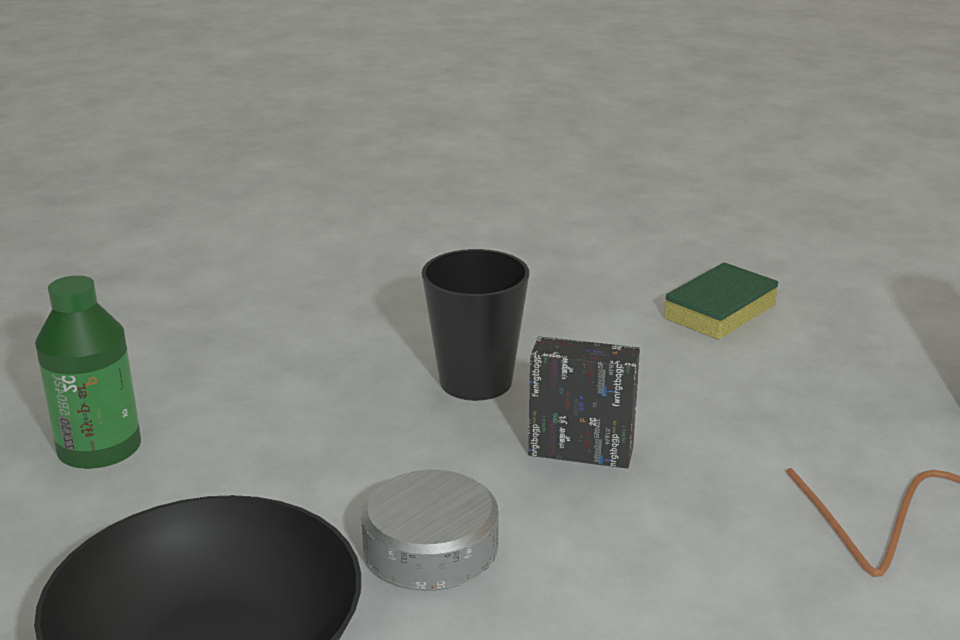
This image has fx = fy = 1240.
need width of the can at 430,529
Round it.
It measures about 8 centimetres.

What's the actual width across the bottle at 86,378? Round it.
Around 6 centimetres across.

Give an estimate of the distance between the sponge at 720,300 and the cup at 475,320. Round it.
Just about 25 centimetres.

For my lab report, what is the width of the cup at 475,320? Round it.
Roughly 7 centimetres.

